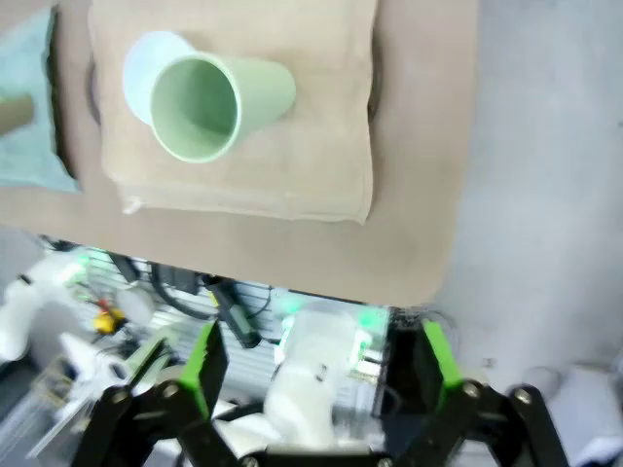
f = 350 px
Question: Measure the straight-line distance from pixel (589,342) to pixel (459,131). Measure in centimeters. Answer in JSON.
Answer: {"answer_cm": 167.6}

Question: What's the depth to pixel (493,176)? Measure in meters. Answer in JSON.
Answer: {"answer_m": 1.150}

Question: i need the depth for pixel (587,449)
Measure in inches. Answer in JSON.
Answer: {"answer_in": 41.5}

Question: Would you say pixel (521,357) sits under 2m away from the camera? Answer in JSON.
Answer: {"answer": true}

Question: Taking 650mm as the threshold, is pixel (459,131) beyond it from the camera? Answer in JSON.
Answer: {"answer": false}

